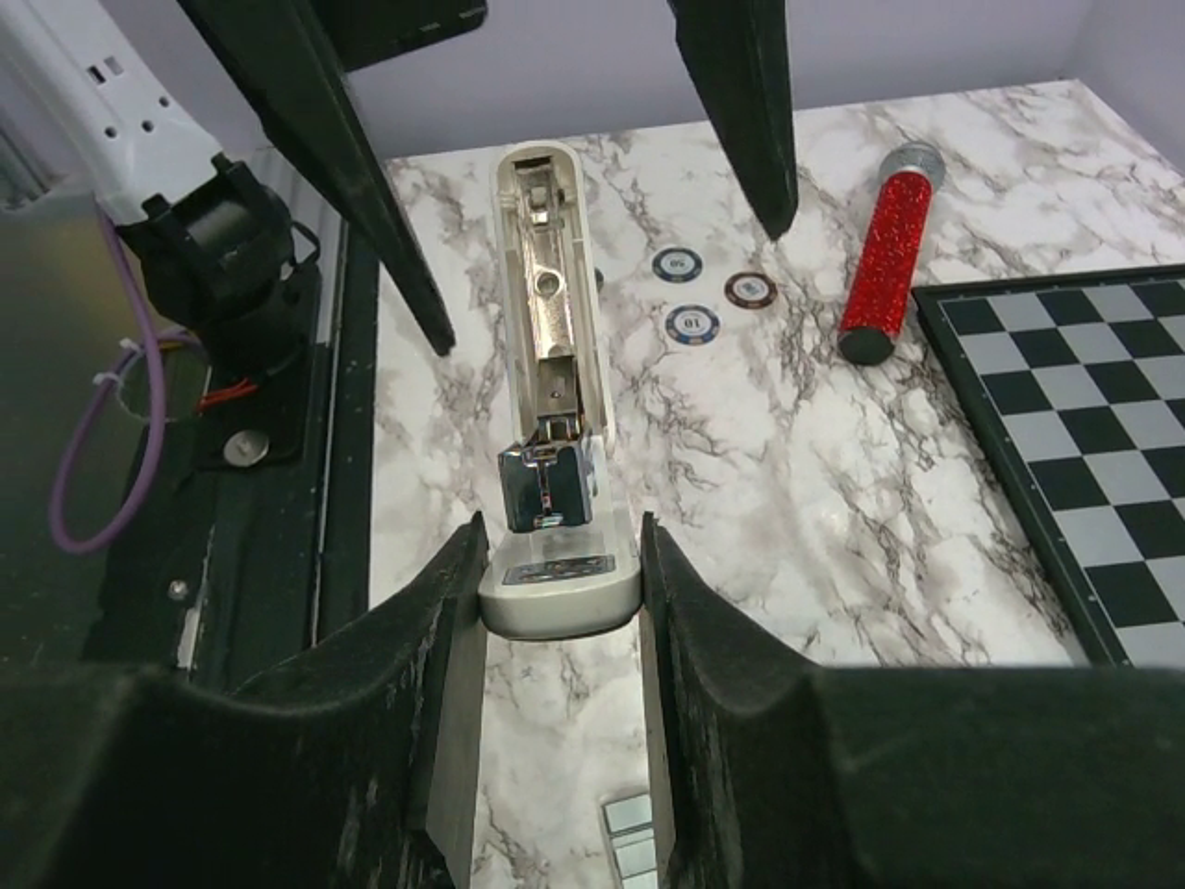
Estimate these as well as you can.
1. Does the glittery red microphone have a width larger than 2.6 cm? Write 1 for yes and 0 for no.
1
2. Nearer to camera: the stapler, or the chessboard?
the stapler
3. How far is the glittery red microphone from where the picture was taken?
around 58 cm
